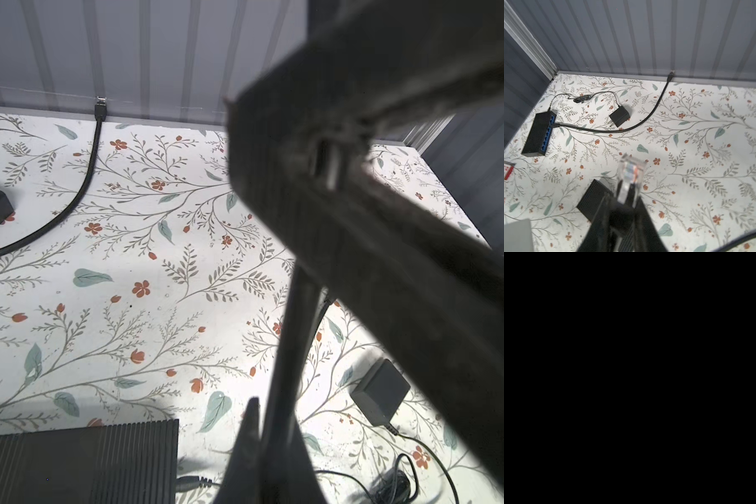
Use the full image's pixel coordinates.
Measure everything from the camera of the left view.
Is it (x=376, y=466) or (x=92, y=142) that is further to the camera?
(x=92, y=142)

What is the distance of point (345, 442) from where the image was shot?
10.16 inches

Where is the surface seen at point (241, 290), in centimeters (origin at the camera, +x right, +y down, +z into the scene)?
(-1.1, 3.9, 31.1)

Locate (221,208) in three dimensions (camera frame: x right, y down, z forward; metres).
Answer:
(-0.038, -0.051, 0.365)

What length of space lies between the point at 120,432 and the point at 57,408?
2.26 inches

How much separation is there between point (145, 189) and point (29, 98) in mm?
196

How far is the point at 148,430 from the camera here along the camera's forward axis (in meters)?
0.203

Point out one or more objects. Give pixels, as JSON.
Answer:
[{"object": "dark cable", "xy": [320, 318]}]

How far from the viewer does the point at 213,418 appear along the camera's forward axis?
240mm

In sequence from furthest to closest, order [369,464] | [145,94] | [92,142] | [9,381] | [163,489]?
[145,94]
[92,142]
[369,464]
[9,381]
[163,489]

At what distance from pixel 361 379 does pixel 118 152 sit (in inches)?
14.95

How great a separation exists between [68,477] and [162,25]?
427 mm

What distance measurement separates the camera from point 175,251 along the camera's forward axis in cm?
31.4

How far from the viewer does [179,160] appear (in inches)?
15.27

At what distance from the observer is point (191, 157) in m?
0.397

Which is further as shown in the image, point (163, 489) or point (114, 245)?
point (114, 245)

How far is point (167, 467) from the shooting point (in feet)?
0.639

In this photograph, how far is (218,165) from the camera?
407 millimetres
